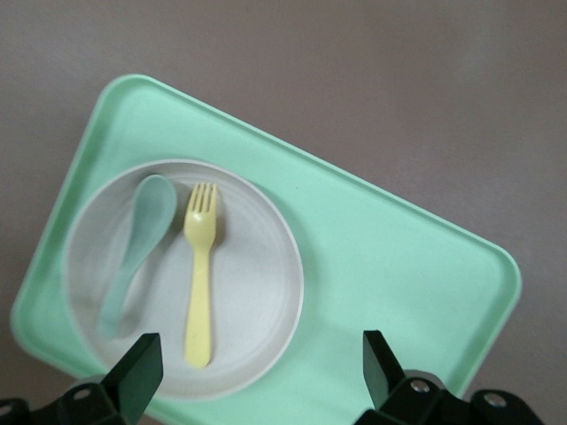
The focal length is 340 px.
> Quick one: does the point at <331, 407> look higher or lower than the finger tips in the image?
lower
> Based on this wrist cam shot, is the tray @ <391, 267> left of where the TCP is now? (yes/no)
no
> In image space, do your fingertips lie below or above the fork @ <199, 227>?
below
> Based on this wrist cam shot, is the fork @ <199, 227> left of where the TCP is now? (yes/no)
yes
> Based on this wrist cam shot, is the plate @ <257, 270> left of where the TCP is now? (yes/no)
yes
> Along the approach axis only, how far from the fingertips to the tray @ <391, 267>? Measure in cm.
approx. 12.4 cm
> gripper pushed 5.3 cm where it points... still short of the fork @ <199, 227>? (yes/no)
yes
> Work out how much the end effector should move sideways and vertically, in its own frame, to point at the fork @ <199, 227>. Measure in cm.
5.7 cm to the left, 3.5 cm up
